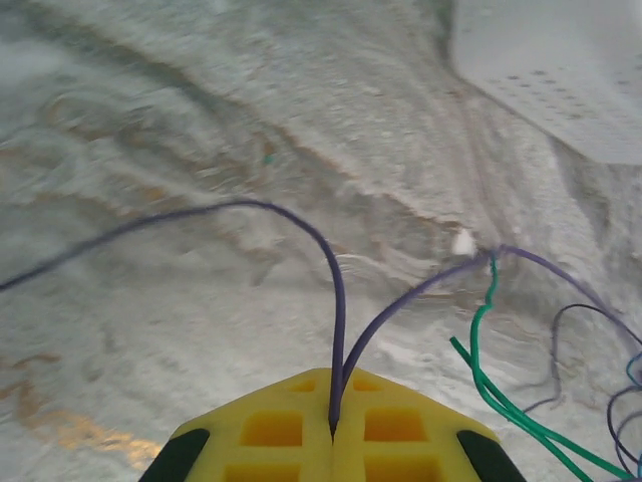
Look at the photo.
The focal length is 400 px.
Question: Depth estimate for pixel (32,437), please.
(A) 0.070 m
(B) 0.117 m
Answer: (B) 0.117 m

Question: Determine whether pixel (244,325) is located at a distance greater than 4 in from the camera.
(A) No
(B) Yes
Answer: (B) Yes

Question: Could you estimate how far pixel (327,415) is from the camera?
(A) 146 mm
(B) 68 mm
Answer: (B) 68 mm

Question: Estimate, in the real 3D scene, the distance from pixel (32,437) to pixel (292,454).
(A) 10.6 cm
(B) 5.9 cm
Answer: (A) 10.6 cm

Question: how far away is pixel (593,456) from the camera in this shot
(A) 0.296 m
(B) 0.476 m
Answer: (A) 0.296 m

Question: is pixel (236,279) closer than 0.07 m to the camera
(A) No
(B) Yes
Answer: (A) No

